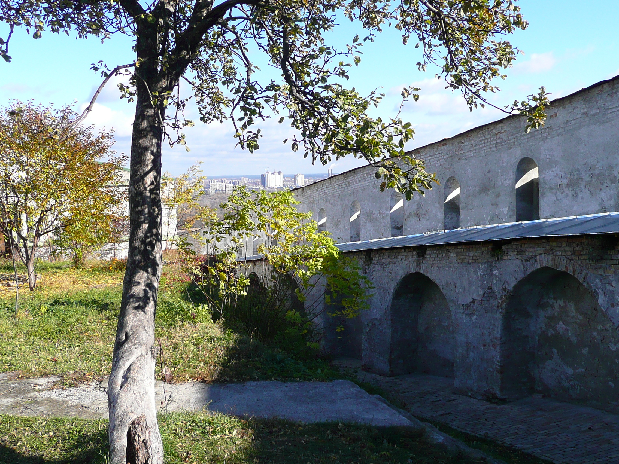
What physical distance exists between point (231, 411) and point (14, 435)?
2.58 meters

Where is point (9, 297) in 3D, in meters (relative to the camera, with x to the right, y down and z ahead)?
(-8.79, 1.93, 16.45)

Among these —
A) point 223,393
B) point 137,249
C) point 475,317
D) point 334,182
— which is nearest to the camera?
point 137,249

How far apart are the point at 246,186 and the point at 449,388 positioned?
6405mm

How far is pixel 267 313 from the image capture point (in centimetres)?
1288

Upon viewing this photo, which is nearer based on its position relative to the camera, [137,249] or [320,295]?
[137,249]

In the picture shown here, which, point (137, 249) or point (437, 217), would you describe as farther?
point (437, 217)

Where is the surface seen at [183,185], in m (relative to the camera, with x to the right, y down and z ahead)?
(-6.11, -2.28, 27.23)

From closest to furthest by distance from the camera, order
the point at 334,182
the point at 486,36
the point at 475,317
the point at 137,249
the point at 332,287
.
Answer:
the point at 137,249 < the point at 486,36 < the point at 475,317 < the point at 332,287 < the point at 334,182

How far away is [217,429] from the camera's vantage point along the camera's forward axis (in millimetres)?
6465

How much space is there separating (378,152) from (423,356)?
9.69 m

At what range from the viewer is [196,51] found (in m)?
5.97

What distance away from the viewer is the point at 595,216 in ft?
33.1

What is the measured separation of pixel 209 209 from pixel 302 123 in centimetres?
776

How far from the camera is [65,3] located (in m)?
5.96

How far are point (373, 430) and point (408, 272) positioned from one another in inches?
252

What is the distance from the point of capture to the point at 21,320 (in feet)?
42.9

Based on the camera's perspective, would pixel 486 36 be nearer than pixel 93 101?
No

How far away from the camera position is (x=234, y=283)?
12.7 meters

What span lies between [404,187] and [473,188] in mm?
9494

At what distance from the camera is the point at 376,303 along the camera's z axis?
14.4 metres

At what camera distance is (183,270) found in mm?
20676

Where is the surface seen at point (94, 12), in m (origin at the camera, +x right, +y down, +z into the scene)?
(-2.56, -2.61, 6.66)
